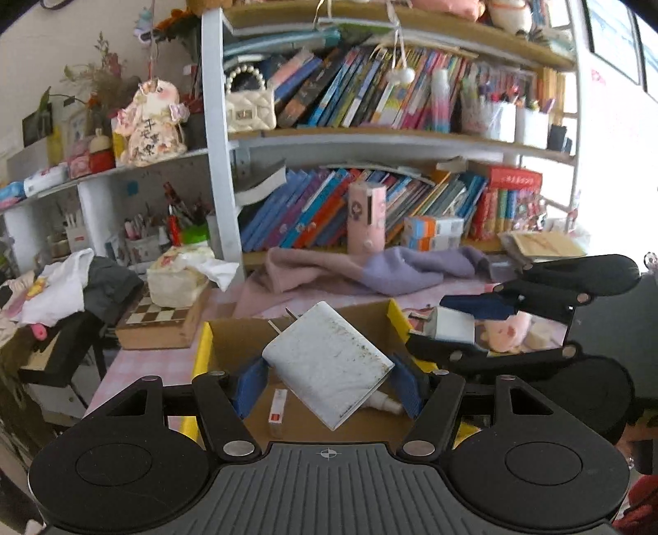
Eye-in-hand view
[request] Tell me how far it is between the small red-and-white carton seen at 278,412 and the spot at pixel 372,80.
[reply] 671 mm.
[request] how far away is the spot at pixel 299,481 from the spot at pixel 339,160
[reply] 846 mm.
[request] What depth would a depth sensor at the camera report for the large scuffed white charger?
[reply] 133 mm.
